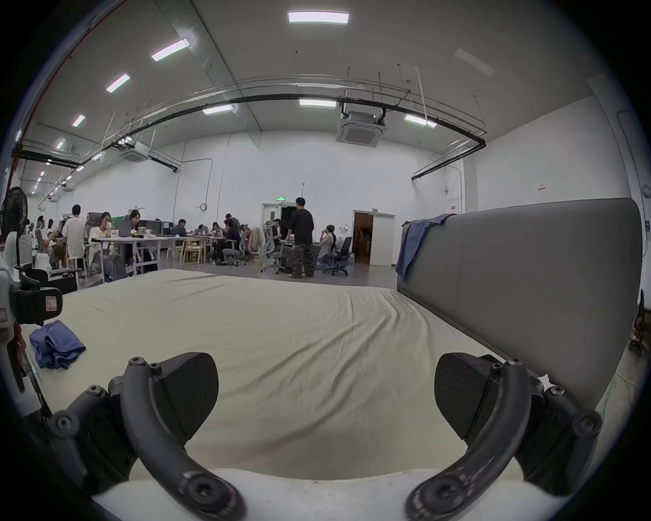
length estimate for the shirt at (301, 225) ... 0.75 metres.
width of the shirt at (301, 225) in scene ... 0.51 metres.
